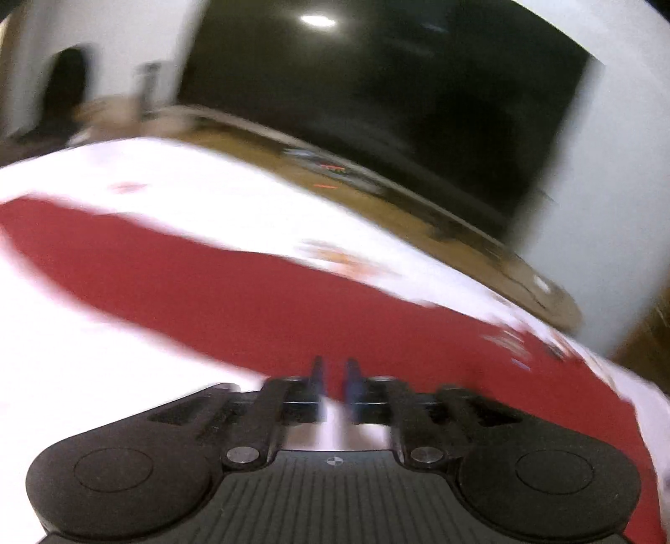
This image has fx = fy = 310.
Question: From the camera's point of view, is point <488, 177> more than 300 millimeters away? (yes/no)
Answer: Yes.

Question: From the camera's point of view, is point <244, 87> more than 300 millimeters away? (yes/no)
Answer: Yes.

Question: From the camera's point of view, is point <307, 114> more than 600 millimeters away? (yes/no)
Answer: Yes.

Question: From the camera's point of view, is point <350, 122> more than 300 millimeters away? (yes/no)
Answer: Yes.

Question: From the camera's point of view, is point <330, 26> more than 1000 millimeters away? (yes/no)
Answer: No.

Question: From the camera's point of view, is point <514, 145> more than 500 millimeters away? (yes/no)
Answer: Yes.

